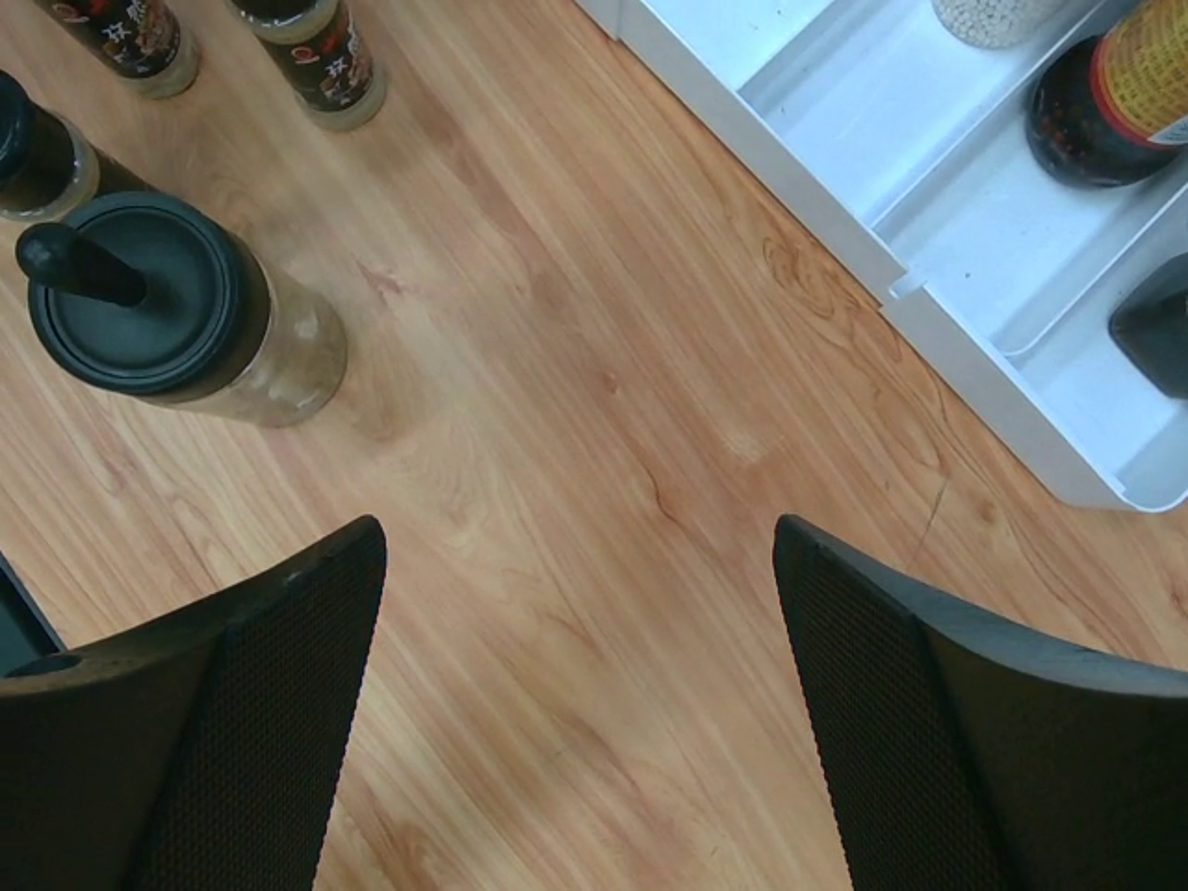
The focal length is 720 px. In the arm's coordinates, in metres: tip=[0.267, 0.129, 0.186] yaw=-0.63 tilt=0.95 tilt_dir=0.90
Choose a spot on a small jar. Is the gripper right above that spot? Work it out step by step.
Small jar: pixel (310, 38)
Where the gripper would land: (562, 520)
Gap right in the picture ≈ -0.095 m
Gap up in the picture ≈ 0.178 m
Picture right, in the arm's axes = (cos(yaw), sin(yaw)) = (cos(-0.63), sin(-0.63)) = (0.808, -0.589)
Picture up, in the arm's axes = (-sin(yaw), cos(yaw)) = (0.589, 0.808)
Move = gap right · picture right + gap up · picture up = -0.095 · (0.808, -0.589) + 0.178 · (0.589, 0.808) = (0.028, 0.200) m
Target = tip + move = (0.267, 0.129) + (0.028, 0.200) = (0.295, 0.329) m
Distance to move = √(0.028² + 0.200²) = 0.202 m
Lined up (within 0.02 m)? 0.202 ≥ 0.02, so no
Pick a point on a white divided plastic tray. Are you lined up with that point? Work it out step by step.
White divided plastic tray: pixel (880, 125)
Where the gripper would land: (562, 520)
Gap right in the picture ≈ 0.146 m
Gap up in the picture ≈ 0.182 m
Picture right, in the arm's axes = (cos(yaw), sin(yaw)) = (cos(-0.63), sin(-0.63)) = (0.808, -0.589)
Picture up, in the arm's axes = (-sin(yaw), cos(yaw)) = (0.589, 0.808)
Move = gap right · picture right + gap up · picture up = 0.146 · (0.808, -0.589) + 0.182 · (0.589, 0.808) = (0.225, 0.061) m
Target = tip + move = (0.267, 0.129) + (0.225, 0.061) = (0.492, 0.190) m
Distance to move = √(0.225² + 0.061²) = 0.233 m
Lined up (within 0.02 m)? 0.233 ≥ 0.02, so no
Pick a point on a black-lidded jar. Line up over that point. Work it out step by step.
Black-lidded jar: pixel (225, 338)
Where the gripper would land: (562, 520)
Gap right in the picture ≈ -0.103 m
Gap up in the picture ≈ 0.057 m
Picture right, in the arm's axes = (cos(yaw), sin(yaw)) = (cos(-0.63), sin(-0.63)) = (0.808, -0.589)
Picture up, in the arm's axes = (-sin(yaw), cos(yaw)) = (0.589, 0.808)
Move = gap right · picture right + gap up · picture up = -0.103 · (0.808, -0.589) + 0.057 · (0.589, 0.808) = (-0.050, 0.107) m
Target = tip + move = (0.267, 0.129) + (-0.050, 0.107) = (0.217, 0.236) m
Distance to move = √((-0.050)² + 0.107²) = 0.118 m
Lined up before moving (within 0.02 m)? 0.118 ≥ 0.02, so no
